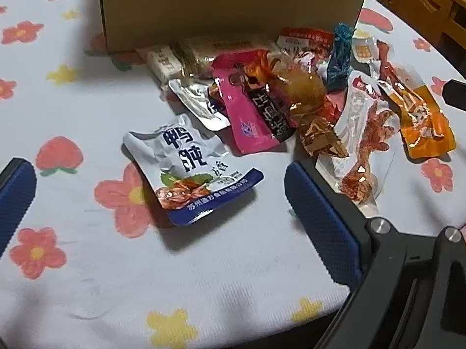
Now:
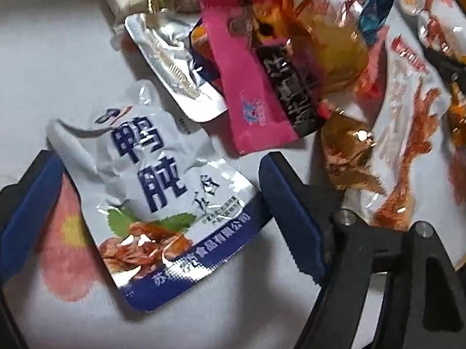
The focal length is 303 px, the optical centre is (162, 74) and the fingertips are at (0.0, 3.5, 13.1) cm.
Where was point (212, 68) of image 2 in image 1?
[221, 104]
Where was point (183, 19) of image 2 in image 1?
[203, 82]
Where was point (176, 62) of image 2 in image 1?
[200, 103]
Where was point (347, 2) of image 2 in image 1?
[313, 60]
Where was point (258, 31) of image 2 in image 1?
[248, 81]
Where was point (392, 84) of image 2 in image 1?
[352, 106]
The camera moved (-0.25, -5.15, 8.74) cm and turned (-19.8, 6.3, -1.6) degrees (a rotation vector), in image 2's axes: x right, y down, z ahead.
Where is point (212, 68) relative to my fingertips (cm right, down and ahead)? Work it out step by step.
In image 1: (221, 104)
Lens distortion: small
Without the rotation = (221, 104) rotated by (19.8, -6.3, 1.6) degrees = (188, -1)
Shift in y = -1 - 68 = -69 px
Pixels from centre = -1 - 74 = -75 px
Depth = (focal length * move down - pixels from centre * move ahead) / shift = (303 * (-5.15) - (-75) * 8.74) / (-69) = (-1560.45 - (-655.5)) / (-69) = -904.95 / (-69) = 13.1 cm
Right of the camera = (x - centre x) * depth / focal length = (212 - 162) * 13.1 / 303 = 2.2 cm
Down from the camera = (y - centre y) * depth / focal length = (68 - 74) * 13.1 / 303 = -0.3 cm
From the fingertips = (right, down, depth) - fingertips = (2.2, -0.3, 13.1) - (0.0, 3.5, 13.1) = (2.2, -3.8, 0.0) cm
Would the fingertips close on that exact spot? no
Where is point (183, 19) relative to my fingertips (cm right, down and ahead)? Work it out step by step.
In image 1: (203, 82)
Lens distortion: small
Without the rotation = (203, 82) rotated by (19.8, -6.3, 1.6) degrees = (172, -25)
Shift in y = -25 - 19 = -44 px
Pixels from centre = -25 - 74 = -99 px
Depth = (focal length * move down - pixels from centre * move ahead) / shift = (303 * (-5.15) - (-99) * 8.74) / (-44) = (-1560.45 - (-865.26)) / (-44) = -695.19 / (-44) = 15.8 cm
Right of the camera = (x - centre x) * depth / focal length = (183 - 162) * 15.8 / 303 = 1.1 cm
Down from the camera = (y - centre y) * depth / focal length = (19 - 74) * 15.8 / 303 = -2.9 cm
From the fingertips = (right, down, depth) - fingertips = (1.1, -2.9, 15.8) - (0.0, 3.5, 13.1) = (1.1, -6.4, 2.7) cm
Would the fingertips close on that exact spot? no
